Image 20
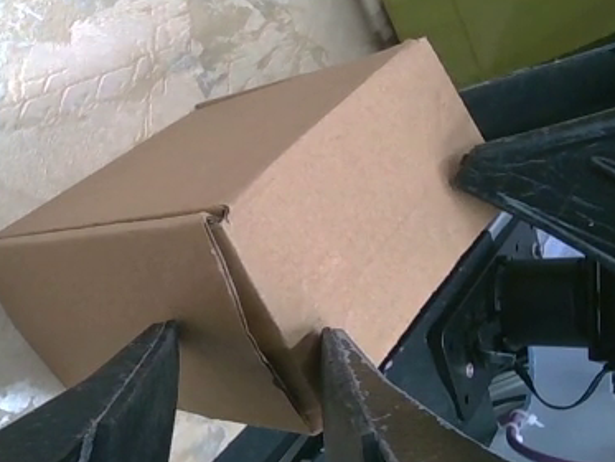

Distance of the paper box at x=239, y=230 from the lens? Approx. 5.2 inches
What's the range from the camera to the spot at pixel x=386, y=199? Approx. 6.7 inches
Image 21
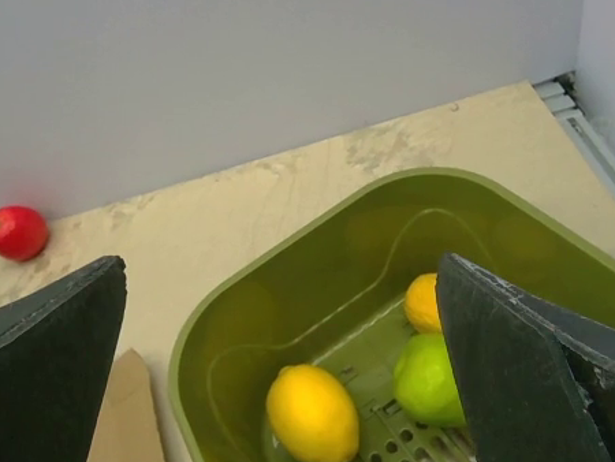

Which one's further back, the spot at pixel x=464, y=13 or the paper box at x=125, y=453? The spot at pixel x=464, y=13
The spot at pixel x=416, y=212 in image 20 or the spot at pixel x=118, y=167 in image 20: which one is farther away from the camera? The spot at pixel x=118, y=167 in image 20
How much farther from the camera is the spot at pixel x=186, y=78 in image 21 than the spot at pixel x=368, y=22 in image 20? 10.5 inches
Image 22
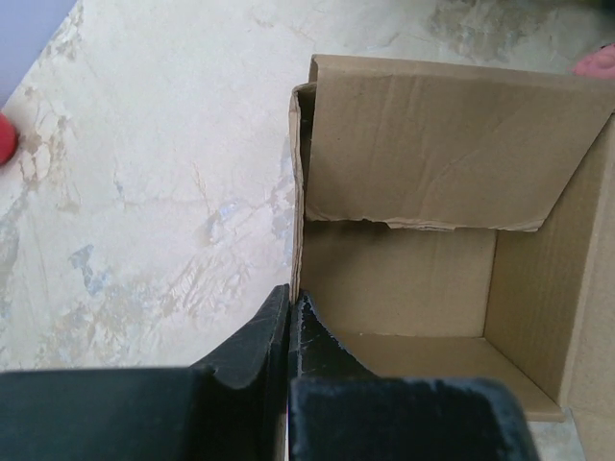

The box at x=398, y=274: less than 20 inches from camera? Yep
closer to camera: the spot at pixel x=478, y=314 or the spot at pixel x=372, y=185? The spot at pixel x=372, y=185
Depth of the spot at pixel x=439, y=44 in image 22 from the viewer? Approx. 12.2 inches
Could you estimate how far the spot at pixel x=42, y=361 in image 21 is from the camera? Approx. 3.9 inches
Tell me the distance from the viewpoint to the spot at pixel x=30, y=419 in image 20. Approx. 3.5 inches
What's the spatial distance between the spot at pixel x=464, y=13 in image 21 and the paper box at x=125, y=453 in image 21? Approx. 23.6 inches
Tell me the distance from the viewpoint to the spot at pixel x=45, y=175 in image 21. Approx. 28.8 inches
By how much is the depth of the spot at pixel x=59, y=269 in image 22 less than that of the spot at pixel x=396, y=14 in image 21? 8.7 inches
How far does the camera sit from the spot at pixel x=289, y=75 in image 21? Approx. 25.8 inches
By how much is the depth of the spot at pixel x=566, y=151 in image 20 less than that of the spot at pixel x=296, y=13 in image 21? 16.4 inches
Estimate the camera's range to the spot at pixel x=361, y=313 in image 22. Approx. 7.3 inches
